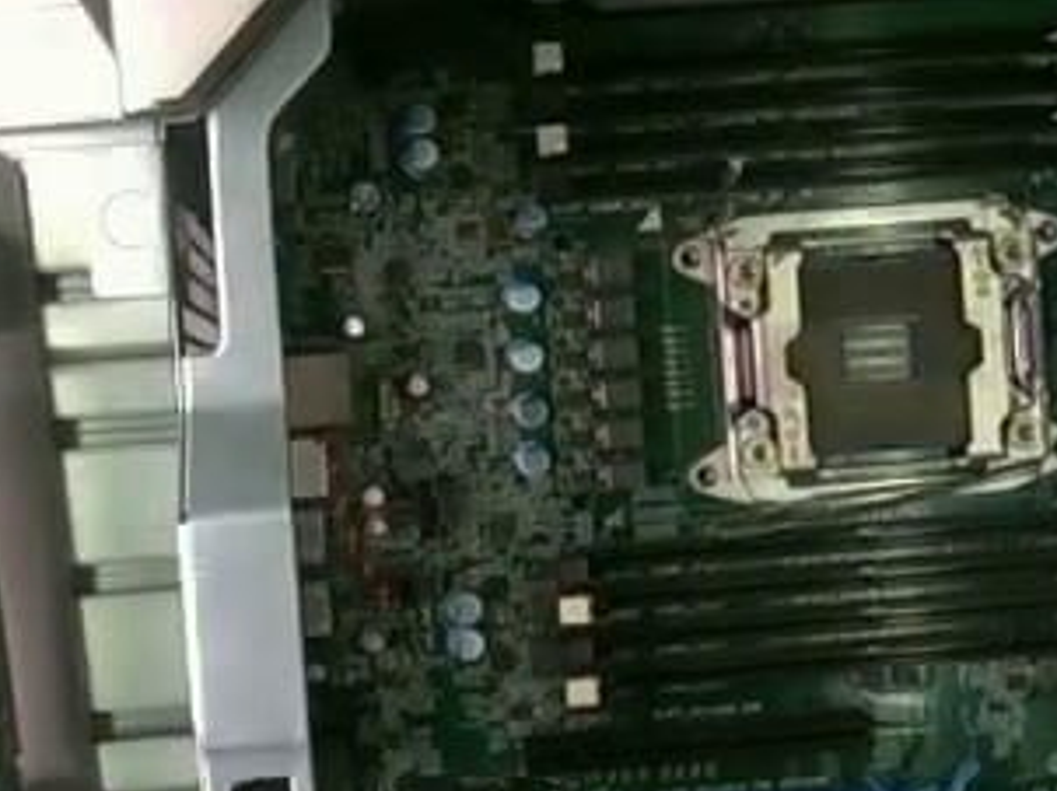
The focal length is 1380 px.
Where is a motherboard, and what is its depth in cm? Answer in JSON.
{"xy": [859, 435], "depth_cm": 35.4}
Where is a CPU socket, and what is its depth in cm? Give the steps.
Pixel: (880, 330)
Opposite edges: (722, 362), (1044, 339)
Apparent size = √((1044 - 722)² + (362 - 339)²) = 323 px
Real size ≈ 8.4 cm
Depth = focal length · real size / apparent size = 1380 · 8.4 / 323 = 35.9 cm
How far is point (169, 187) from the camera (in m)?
0.22
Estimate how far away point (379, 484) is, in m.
0.34
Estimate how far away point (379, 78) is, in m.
0.35
